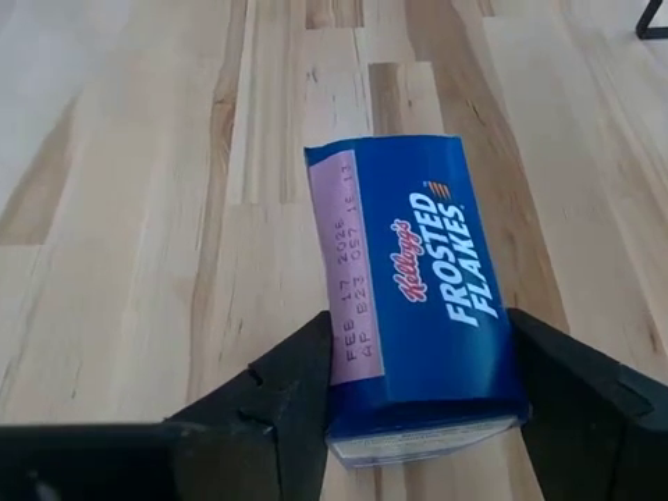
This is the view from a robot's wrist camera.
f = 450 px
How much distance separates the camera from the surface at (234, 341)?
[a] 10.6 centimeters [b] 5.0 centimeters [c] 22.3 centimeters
c
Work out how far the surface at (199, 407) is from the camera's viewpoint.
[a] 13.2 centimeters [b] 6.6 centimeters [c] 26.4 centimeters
b
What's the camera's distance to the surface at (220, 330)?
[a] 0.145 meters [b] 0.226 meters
b
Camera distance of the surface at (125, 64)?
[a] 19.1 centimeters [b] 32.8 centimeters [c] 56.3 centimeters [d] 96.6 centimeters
b
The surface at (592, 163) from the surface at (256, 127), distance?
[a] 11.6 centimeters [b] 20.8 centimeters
b
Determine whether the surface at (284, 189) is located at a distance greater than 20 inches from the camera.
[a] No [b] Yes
a
